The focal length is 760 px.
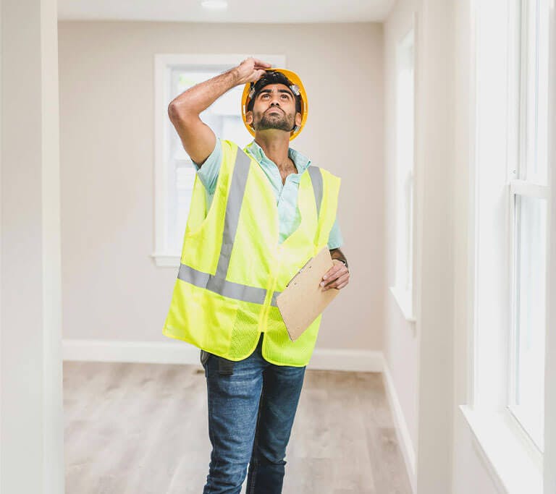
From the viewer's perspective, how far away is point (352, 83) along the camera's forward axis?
5.38 meters

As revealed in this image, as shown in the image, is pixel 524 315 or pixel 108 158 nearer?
pixel 524 315

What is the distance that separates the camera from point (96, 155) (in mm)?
5559

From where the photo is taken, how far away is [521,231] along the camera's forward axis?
7.21 ft

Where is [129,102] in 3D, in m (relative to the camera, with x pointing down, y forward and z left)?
(-1.05, 5.52, 1.08)

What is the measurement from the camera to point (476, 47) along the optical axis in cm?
228

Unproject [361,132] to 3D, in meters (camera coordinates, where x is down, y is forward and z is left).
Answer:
(-0.81, 5.40, -0.60)

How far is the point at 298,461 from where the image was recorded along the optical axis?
3.64 metres

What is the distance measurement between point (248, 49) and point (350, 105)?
84 cm

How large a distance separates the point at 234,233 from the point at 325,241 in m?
0.30

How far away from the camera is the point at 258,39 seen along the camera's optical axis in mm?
5406

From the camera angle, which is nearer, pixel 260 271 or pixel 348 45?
pixel 260 271

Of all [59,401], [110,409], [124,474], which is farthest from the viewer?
[110,409]

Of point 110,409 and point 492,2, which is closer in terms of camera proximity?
point 492,2

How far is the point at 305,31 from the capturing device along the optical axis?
17.6ft

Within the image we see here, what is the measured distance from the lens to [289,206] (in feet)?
7.31

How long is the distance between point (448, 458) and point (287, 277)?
1103 mm

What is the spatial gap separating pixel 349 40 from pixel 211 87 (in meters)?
3.50

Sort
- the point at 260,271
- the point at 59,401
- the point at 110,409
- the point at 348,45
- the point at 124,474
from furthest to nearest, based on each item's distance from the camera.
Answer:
the point at 348,45
the point at 110,409
the point at 124,474
the point at 59,401
the point at 260,271

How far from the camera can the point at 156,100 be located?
5484 mm

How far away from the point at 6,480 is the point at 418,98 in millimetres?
2187

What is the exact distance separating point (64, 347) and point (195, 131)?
13.1 ft

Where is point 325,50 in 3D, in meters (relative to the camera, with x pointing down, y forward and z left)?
(-1.40, 5.38, -0.34)
